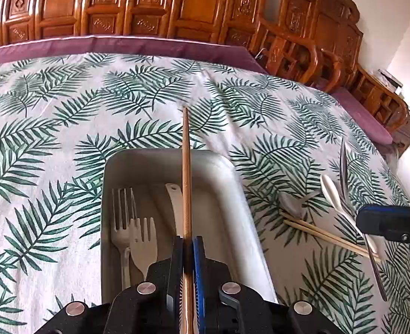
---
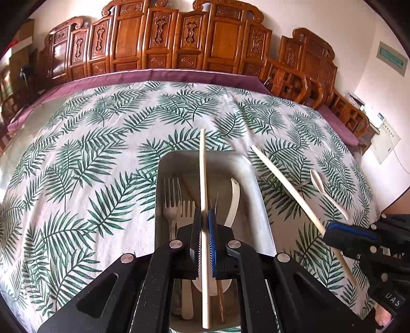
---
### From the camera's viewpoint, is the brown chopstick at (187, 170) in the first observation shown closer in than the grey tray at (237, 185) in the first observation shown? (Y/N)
Y.

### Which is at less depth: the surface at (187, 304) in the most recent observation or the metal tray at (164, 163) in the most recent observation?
The surface at (187, 304) in the most recent observation.

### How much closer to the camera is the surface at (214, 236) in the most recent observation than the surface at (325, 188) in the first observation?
23.3 centimeters.

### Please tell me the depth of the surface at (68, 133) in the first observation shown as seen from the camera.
Roughly 27.1 centimeters.

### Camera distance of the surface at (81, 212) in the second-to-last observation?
Roughly 20.4 centimeters.

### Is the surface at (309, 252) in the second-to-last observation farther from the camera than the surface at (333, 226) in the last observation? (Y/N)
Y.

